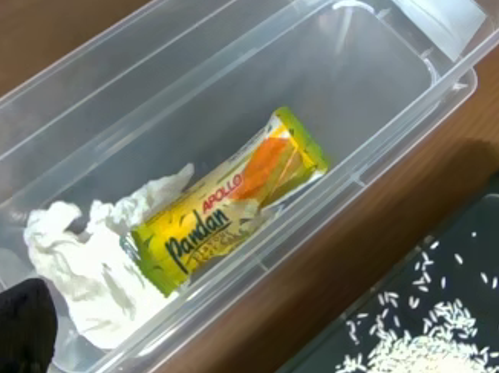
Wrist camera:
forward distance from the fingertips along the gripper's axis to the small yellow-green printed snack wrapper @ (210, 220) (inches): 7.2
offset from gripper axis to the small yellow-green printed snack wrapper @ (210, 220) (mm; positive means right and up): -49, -98
